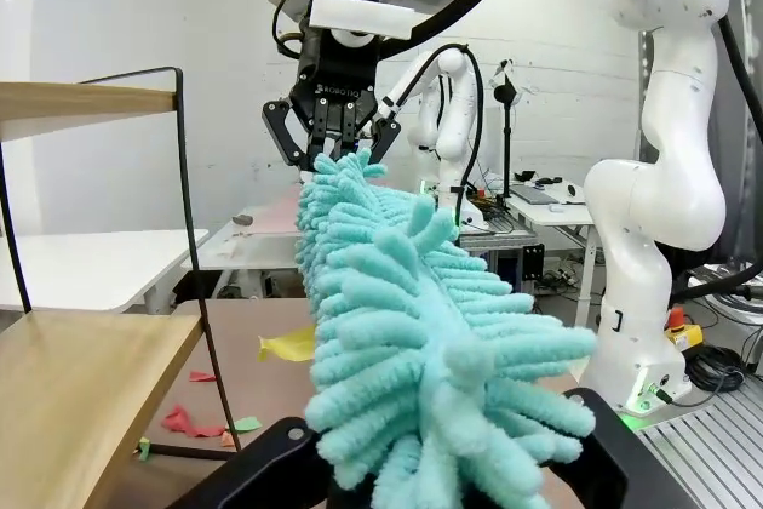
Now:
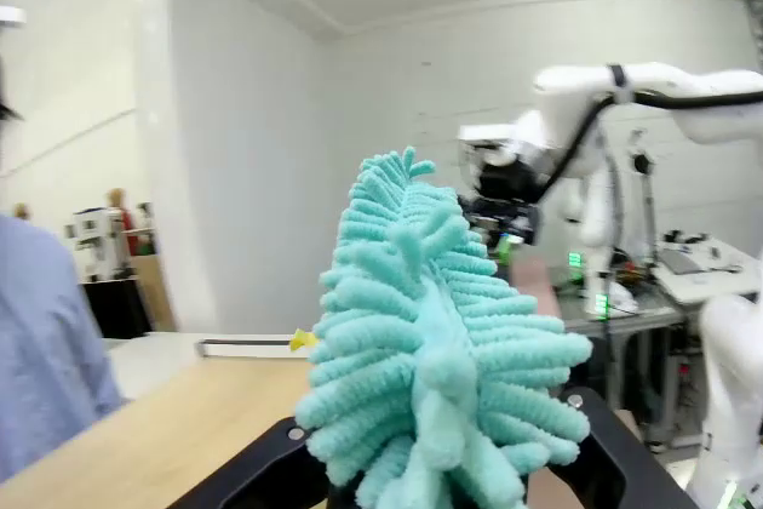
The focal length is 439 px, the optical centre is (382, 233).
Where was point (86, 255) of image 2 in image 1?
out of view
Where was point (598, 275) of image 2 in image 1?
[450, 190]
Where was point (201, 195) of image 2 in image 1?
[40, 78]
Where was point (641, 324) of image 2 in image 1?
[493, 244]
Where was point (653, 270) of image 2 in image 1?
[505, 200]
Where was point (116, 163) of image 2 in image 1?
out of view
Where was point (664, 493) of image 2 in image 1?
on the gripper
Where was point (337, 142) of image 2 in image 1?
[186, 53]
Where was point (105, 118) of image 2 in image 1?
out of view
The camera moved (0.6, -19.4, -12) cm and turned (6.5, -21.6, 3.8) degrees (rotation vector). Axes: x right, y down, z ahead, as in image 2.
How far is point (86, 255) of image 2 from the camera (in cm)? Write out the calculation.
In image 1: out of view, so can't triangulate
Depth by eye ≈ 258.9 cm
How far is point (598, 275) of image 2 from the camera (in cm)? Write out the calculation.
In image 1: (450, 190)
Lens distortion: too large to triangulate
Depth by eye ≈ 164.7 cm
